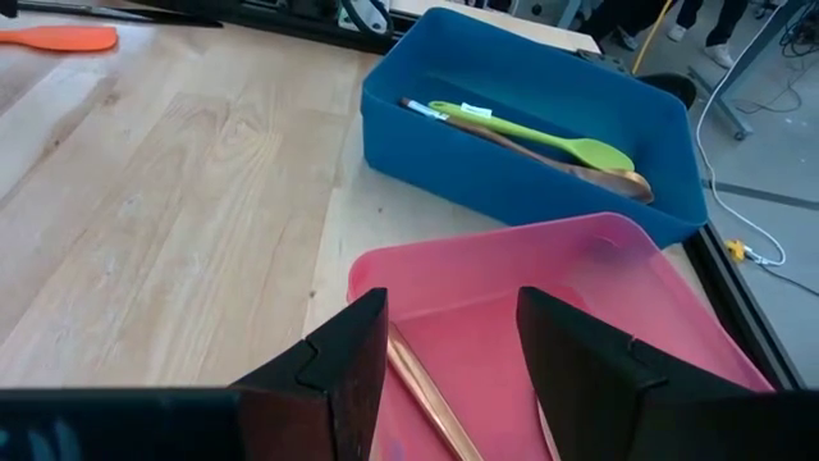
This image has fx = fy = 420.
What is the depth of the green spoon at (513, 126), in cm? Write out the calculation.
Actual span ≈ 19.1 cm
Edge pixels: (437, 101), (633, 166)
Apparent span = √((633 − 437)² + (166 − 101)²) = 206 px
Distance from the camera = focal length × actual span ÷ apparent span = 420 × 19.1 ÷ 206 = 38.9 cm
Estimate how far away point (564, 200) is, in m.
0.28
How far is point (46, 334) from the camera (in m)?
0.21
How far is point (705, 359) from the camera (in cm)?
22.8
